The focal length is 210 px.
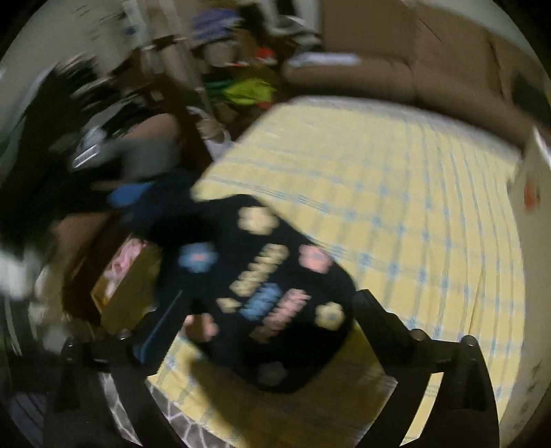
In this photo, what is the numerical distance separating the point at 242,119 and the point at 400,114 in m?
1.167

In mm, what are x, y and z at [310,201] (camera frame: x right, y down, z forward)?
(45, -31, 236)

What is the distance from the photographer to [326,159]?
0.276 m

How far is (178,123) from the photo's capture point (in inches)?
26.38

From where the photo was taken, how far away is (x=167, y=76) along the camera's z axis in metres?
0.552

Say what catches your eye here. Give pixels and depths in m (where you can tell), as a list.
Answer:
- wooden box (124,276)
- pouch (262,293): 0.134 m

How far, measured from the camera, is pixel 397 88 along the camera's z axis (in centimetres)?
59.7

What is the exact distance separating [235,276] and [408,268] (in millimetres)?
152

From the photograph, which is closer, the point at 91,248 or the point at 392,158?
the point at 392,158

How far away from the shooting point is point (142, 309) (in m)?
0.195

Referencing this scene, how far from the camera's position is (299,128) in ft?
1.139

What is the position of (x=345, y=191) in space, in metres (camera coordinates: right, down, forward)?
(0.088, -0.044, 0.234)

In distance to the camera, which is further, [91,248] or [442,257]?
[91,248]

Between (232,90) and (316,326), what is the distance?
50.79 inches

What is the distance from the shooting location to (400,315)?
14.0 centimetres

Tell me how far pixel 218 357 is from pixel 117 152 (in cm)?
13.2

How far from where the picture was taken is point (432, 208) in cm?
19.0

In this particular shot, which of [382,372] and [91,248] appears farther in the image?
[91,248]
